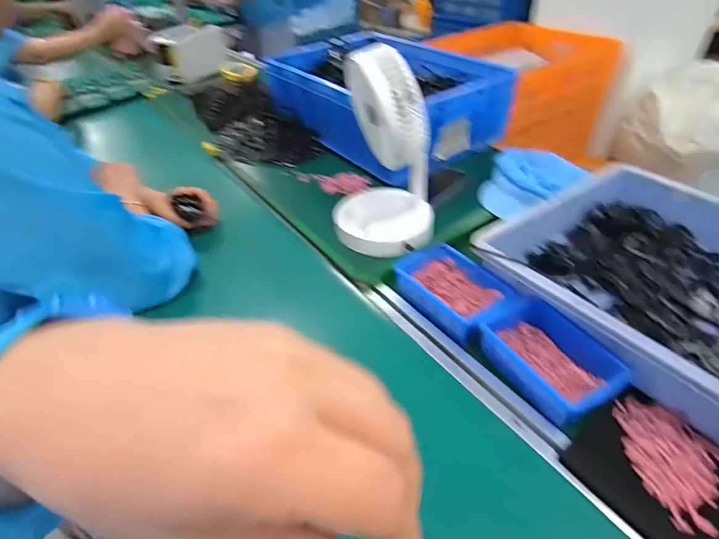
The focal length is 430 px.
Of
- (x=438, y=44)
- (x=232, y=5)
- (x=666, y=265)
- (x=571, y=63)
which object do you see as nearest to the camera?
(x=666, y=265)

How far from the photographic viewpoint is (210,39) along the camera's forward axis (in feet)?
4.765

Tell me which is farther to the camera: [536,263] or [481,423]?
[536,263]

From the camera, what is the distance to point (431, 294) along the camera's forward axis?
0.583 meters

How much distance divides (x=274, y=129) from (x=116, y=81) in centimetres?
79.7

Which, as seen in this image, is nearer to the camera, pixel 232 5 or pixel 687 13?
pixel 687 13

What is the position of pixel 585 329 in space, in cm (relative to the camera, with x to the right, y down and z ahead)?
(27.2, 7.2, 51.5)

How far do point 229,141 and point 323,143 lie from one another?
225mm

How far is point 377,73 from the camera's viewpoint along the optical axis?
0.533m

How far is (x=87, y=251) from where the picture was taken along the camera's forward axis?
0.556 m

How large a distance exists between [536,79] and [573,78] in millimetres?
99

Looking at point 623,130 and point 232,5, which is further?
point 232,5

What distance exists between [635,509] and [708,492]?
67mm

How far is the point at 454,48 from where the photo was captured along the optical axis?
1.487 m

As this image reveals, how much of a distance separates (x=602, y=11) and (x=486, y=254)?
1.690 m

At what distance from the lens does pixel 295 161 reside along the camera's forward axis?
37.20 inches

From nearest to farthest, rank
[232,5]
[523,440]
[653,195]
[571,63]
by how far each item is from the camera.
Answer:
[523,440], [653,195], [571,63], [232,5]

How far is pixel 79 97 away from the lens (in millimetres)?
1260

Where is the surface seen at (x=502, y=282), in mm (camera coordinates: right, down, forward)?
(195, 18, 585)

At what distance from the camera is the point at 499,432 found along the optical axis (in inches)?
18.34

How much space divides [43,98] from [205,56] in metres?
0.516

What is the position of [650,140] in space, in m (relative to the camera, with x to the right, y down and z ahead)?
(0.888, -0.394, 1.308)

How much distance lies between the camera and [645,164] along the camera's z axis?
1.331 meters
